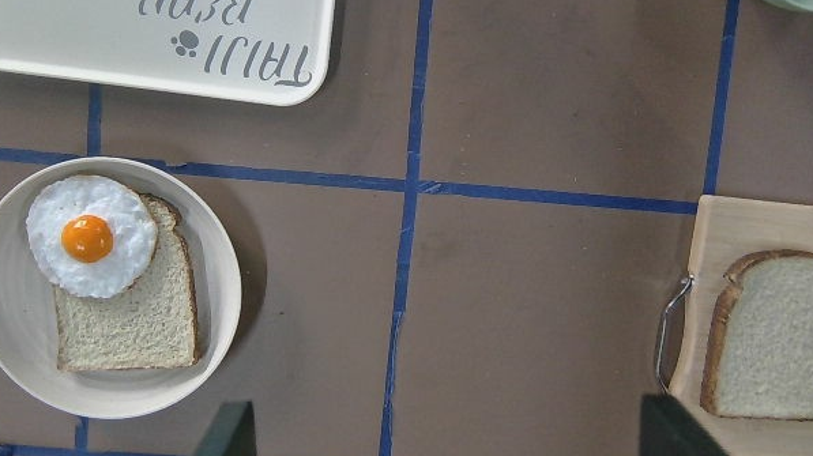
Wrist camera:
What's the approach distance from the fingertips to the plate seen at (10, 293)?
(A) 317 millimeters
(B) 162 millimeters
(A)
Could you work out how far sideways the hand must move to line up with the plate seen at (10, 293)?
(A) 308 millimeters left
(B) 308 millimeters right
(A)
Please estimate the fingertips' distance from the bread seen at (767, 360).
(A) 886 millimeters
(B) 438 millimeters
(B)
